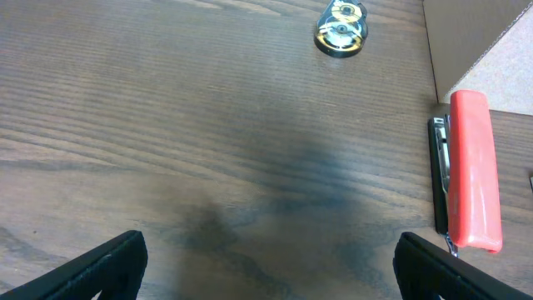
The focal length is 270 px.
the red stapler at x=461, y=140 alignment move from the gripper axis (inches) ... 5 to the right, 0 up
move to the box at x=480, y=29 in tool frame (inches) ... 6 to the right, 3 up, 5 forward
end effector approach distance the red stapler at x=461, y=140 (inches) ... 3
